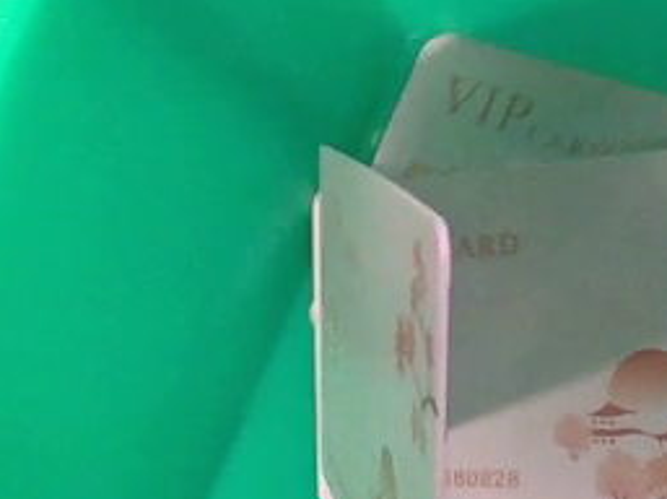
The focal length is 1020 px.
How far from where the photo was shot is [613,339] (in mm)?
149

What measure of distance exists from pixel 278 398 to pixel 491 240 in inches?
1.80

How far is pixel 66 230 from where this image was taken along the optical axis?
0.422 ft

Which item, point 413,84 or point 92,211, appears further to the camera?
point 413,84

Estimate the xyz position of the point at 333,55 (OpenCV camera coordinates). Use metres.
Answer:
(0.000, -0.030, 0.163)

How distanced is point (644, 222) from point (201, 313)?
0.068 meters

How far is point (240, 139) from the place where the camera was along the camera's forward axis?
15.1cm

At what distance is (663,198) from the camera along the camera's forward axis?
15.1 centimetres

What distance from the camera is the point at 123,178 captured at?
0.441 feet

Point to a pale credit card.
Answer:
[390, 401]

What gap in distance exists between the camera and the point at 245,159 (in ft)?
0.504

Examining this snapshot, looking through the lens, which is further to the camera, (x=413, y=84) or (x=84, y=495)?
(x=413, y=84)

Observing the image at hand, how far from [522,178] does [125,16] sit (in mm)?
66

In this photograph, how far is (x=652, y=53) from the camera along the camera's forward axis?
148mm

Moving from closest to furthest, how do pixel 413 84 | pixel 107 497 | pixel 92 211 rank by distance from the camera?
pixel 92 211
pixel 107 497
pixel 413 84

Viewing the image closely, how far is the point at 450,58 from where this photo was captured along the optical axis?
17.2 cm

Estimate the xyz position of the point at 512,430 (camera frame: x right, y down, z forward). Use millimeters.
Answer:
(27, 28, 152)

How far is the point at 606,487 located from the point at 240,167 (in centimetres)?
7.1
